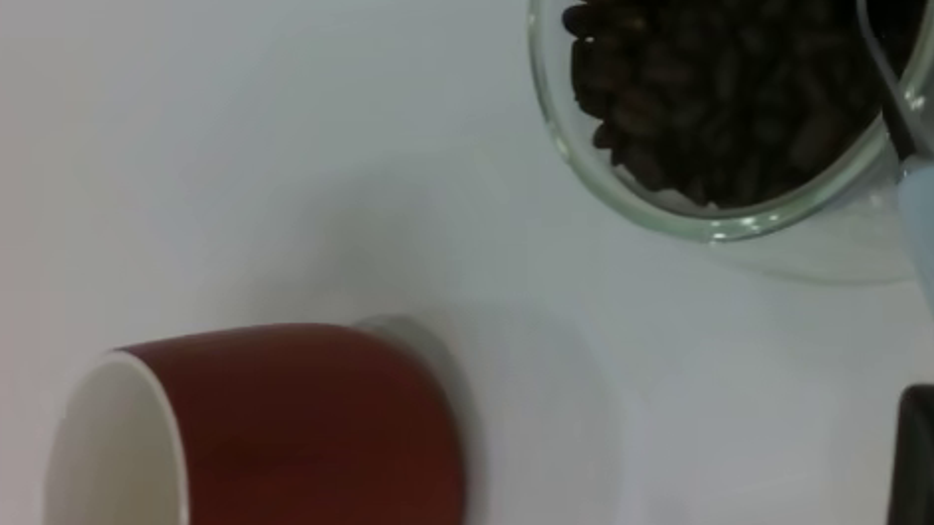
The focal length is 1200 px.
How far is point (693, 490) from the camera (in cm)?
28.8
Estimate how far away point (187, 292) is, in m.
0.456
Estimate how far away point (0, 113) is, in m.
0.589
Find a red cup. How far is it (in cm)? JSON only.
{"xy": [254, 468], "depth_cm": 28.8}
